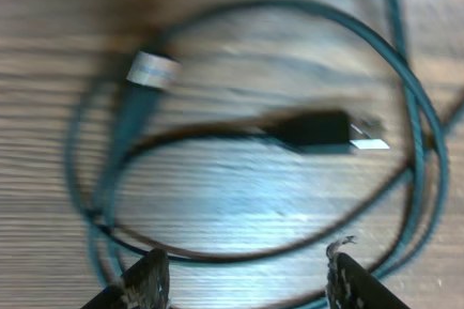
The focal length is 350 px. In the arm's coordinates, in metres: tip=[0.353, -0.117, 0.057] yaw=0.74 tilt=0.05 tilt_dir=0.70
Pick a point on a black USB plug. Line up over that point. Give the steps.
Black USB plug: pixel (319, 132)
Spot straight below the gripper: (242, 156)
Error right in the image: about 0.032 m
Error up in the image: about 0.011 m
Image right, in the arm's axes = (cos(yaw), sin(yaw)) = (cos(0.74), sin(0.74)) = (0.738, 0.674)
Image up, in the arm's axes = (-sin(yaw), cos(yaw)) = (-0.674, 0.738)
Move = error right * image right + error up * image up = 0.032 * (0.738, 0.674) + 0.011 * (-0.674, 0.738) = (0.016, 0.030) m
New position = tip + move = (0.353, -0.117) + (0.016, 0.030) = (0.369, -0.087) m
Length of the move = sqrt(0.016^2 + 0.030^2) = 0.034 m
Lined up already (within 0.02 m)? 0.034 >= 0.02, so no
